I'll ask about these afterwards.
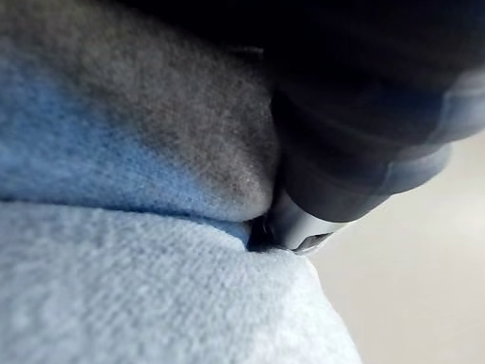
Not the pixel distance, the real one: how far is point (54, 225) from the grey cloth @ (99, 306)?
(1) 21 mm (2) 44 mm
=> 1
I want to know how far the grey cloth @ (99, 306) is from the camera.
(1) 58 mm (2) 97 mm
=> 1
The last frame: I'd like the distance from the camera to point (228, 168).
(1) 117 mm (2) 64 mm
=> 2
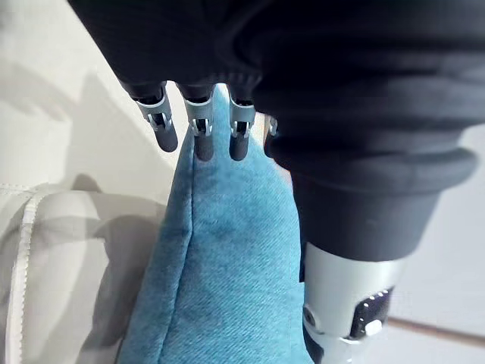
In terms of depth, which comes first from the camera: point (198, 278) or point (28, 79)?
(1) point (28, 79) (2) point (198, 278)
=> 2
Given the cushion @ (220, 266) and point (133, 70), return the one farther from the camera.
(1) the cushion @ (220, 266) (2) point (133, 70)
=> 1
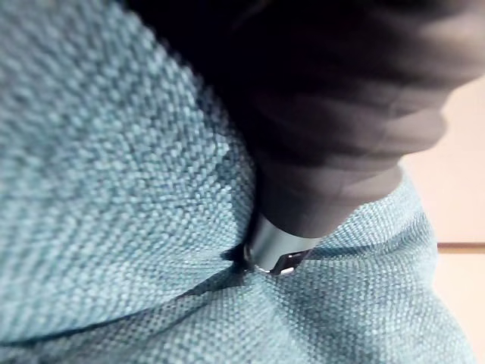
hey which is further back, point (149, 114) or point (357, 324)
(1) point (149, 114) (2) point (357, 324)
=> 2
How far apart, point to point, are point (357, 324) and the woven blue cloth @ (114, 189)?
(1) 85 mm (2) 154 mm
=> 1
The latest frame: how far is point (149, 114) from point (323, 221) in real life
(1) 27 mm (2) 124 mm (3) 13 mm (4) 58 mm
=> 4
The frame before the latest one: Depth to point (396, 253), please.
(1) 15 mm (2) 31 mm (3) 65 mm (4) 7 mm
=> 3
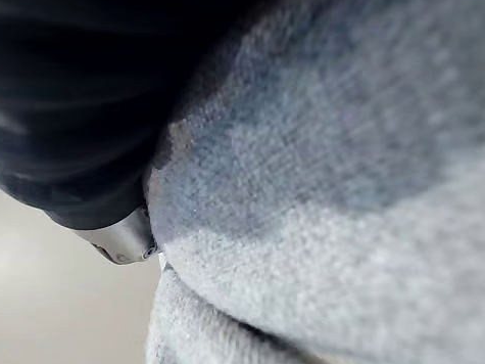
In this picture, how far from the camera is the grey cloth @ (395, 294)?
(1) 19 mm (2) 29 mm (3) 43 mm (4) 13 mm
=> 3
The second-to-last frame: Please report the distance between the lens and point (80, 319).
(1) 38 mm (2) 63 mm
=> 2
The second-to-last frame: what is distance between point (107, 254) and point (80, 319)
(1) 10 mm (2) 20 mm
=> 2
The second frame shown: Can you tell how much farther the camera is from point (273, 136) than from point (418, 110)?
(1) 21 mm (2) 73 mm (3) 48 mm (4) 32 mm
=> 1
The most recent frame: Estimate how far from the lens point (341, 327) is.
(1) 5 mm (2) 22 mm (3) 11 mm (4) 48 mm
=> 4
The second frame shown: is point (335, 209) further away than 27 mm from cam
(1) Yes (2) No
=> 1
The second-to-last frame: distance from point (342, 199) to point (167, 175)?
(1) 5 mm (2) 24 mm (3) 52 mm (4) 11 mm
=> 3
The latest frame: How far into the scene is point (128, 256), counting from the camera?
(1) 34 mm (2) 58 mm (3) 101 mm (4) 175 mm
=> 3
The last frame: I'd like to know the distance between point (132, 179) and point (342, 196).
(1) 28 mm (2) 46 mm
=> 2
